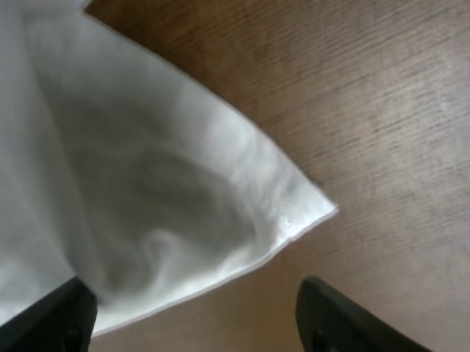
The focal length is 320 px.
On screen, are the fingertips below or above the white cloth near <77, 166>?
Below.

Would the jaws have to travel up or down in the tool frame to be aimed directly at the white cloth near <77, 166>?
Up.

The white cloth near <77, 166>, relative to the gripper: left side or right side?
Left.

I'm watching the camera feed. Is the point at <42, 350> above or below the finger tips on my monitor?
Below.

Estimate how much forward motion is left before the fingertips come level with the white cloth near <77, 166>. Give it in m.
0.016 meters.

